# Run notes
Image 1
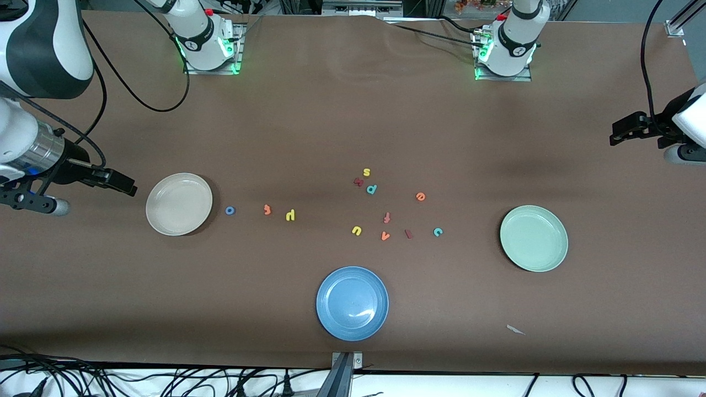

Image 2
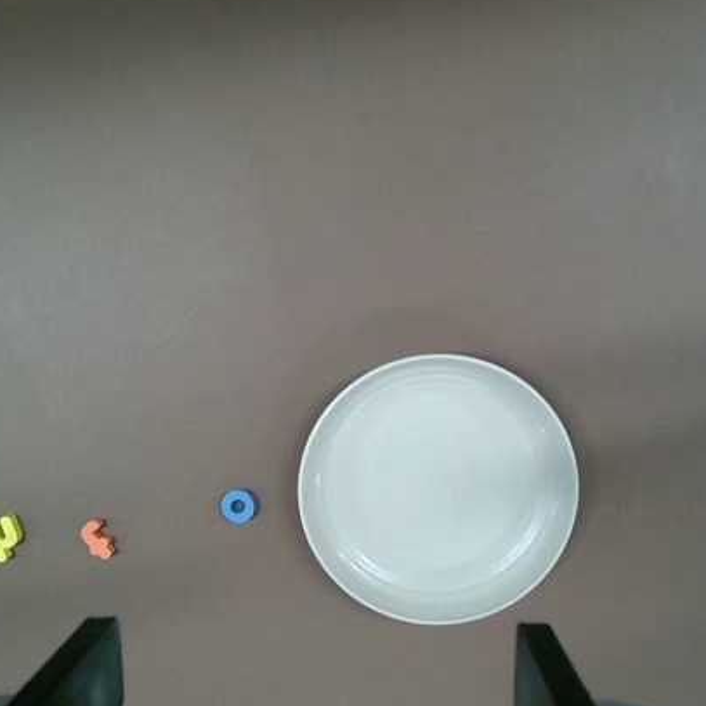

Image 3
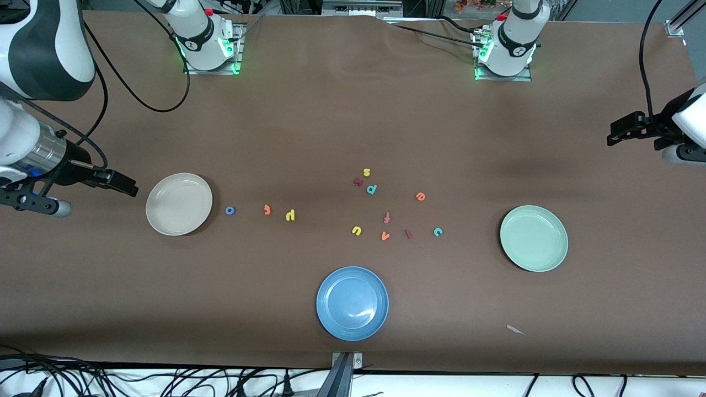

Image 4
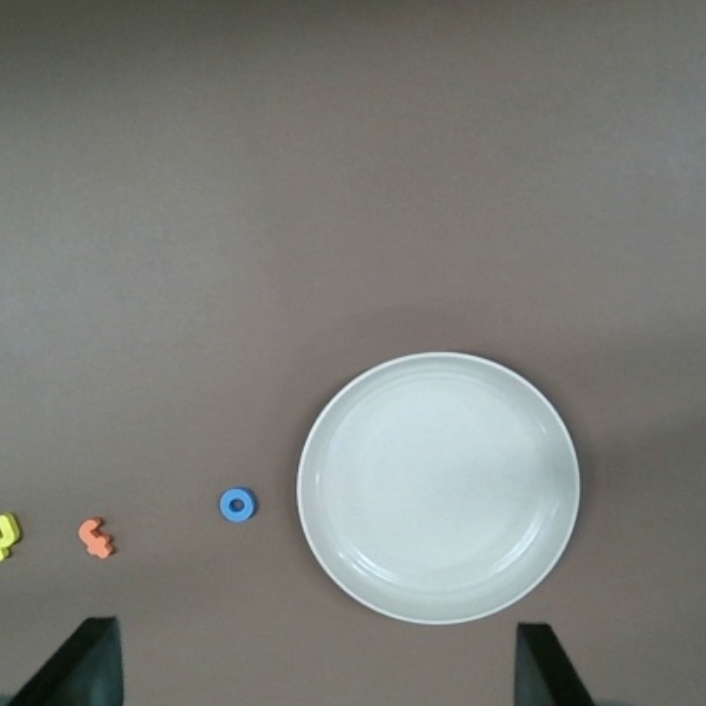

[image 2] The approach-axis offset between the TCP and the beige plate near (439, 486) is 32.8 centimeters.
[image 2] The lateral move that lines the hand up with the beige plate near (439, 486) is 6.6 centimeters to the right.
